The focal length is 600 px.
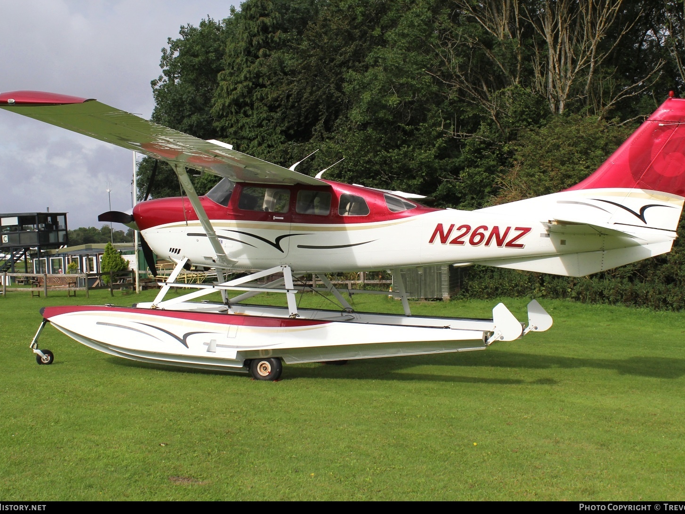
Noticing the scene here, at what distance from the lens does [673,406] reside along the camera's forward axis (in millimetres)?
7613

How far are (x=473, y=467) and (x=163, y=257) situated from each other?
7.14 metres

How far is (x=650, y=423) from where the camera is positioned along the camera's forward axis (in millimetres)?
6807

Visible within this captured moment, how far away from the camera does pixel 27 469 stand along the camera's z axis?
500 cm

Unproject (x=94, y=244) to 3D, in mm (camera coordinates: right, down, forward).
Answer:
(-29099, -1498, 70519)

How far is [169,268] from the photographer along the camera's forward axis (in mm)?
32628

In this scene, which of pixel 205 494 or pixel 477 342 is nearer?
pixel 205 494

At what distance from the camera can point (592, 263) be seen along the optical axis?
887cm

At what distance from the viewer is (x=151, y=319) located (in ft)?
30.4

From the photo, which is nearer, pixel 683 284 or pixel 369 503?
pixel 369 503

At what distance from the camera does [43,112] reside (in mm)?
7062

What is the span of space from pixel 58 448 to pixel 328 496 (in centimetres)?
268

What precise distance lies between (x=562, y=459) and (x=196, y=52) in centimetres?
4544

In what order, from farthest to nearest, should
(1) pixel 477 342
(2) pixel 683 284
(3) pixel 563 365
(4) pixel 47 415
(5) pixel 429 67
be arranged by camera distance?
(5) pixel 429 67 > (2) pixel 683 284 > (3) pixel 563 365 > (1) pixel 477 342 > (4) pixel 47 415

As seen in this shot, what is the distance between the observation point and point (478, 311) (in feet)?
59.4

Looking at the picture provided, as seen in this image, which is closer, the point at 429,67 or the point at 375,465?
the point at 375,465

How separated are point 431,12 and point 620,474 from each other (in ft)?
92.4

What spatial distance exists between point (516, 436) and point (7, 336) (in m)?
10.6

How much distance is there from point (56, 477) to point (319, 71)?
32364mm

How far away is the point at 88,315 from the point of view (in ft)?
31.4

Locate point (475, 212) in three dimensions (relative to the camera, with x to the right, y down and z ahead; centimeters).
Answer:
(210, -70, 933)

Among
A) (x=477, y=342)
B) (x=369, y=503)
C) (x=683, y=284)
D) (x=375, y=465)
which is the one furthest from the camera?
(x=683, y=284)

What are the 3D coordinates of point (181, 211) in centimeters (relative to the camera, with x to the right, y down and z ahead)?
(-278, -79, 1033)
